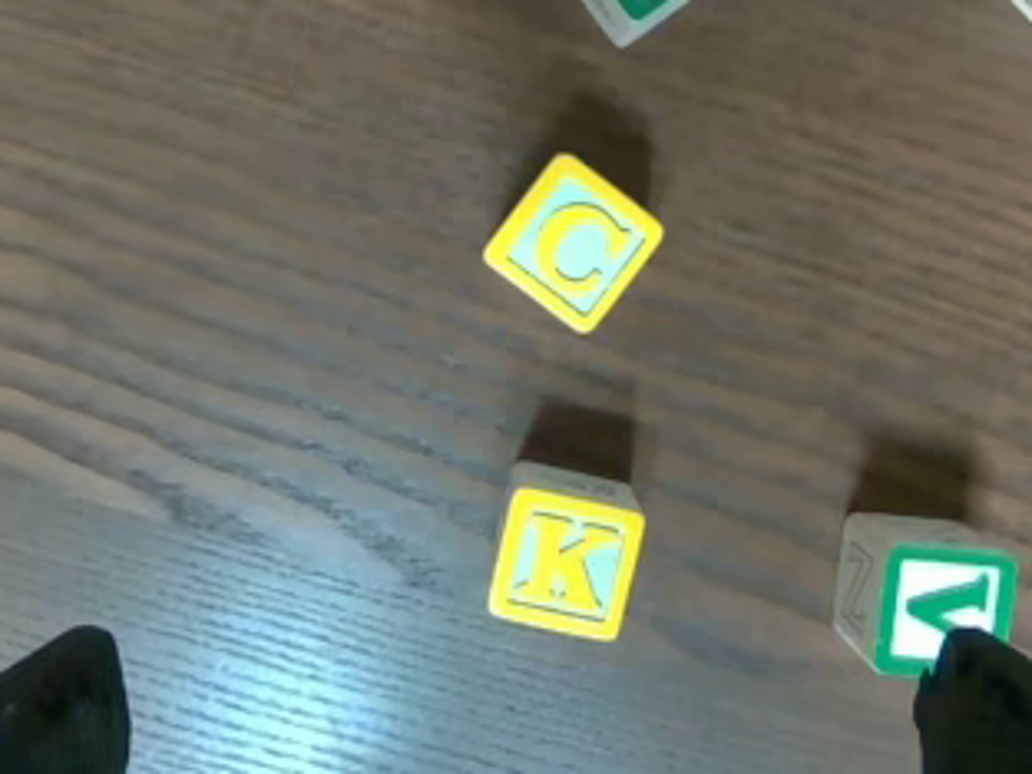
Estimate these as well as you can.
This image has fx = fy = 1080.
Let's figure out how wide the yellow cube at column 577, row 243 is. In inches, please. 1.2
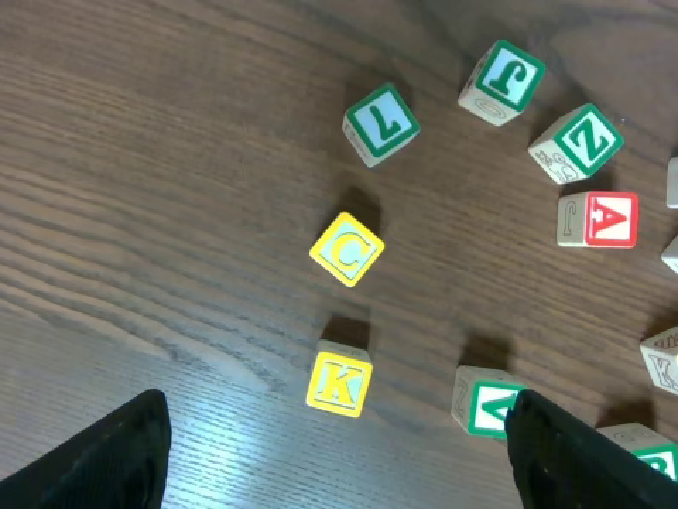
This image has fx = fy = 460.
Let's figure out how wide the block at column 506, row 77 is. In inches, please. 1.3
